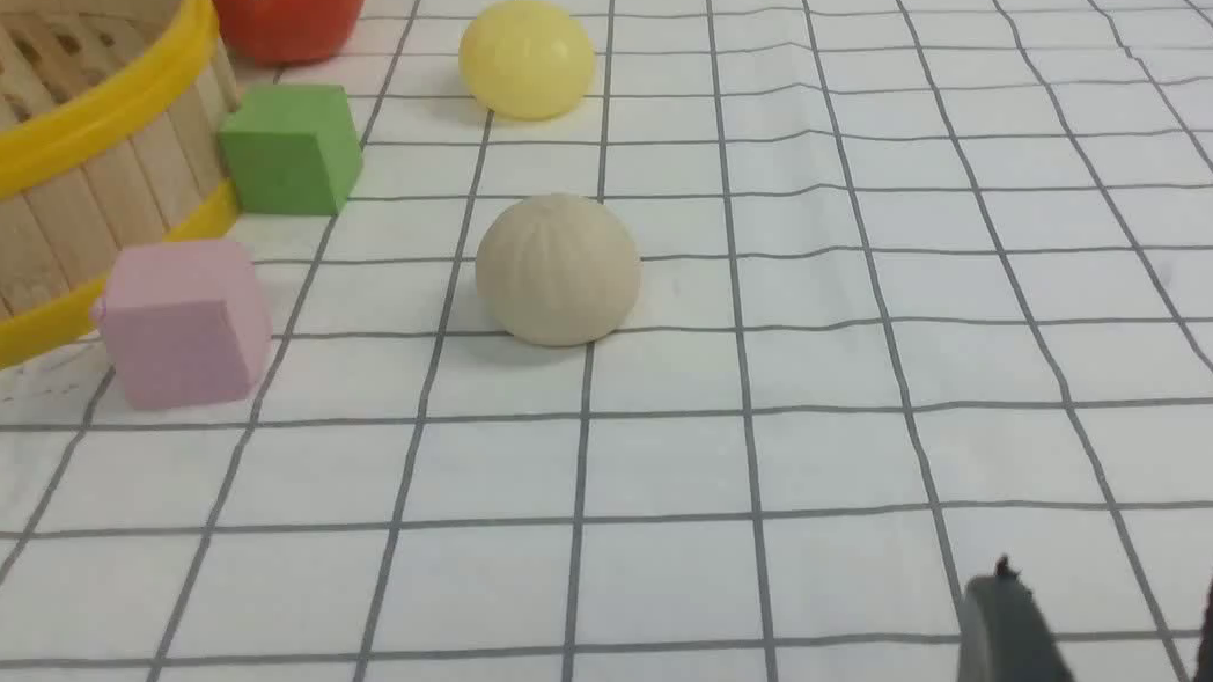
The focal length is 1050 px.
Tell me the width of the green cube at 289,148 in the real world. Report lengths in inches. 2.0 inches
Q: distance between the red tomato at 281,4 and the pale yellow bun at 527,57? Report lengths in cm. 11.1 centimetres
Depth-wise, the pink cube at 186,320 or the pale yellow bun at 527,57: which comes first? The pink cube
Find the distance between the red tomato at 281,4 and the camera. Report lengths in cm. 43.9 centimetres
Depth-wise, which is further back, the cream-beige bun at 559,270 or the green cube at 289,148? The green cube
